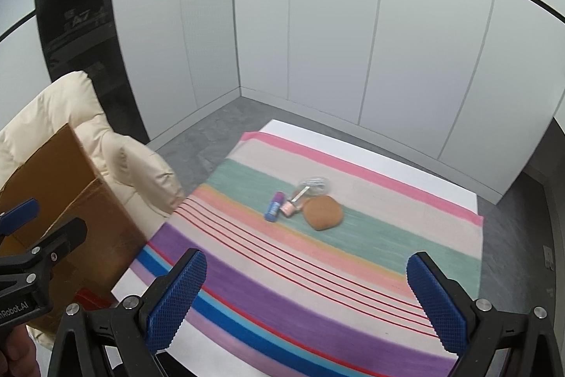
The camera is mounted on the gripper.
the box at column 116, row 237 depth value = 28 cm
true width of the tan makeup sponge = 6 cm
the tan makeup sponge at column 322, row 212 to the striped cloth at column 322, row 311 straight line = 16 cm
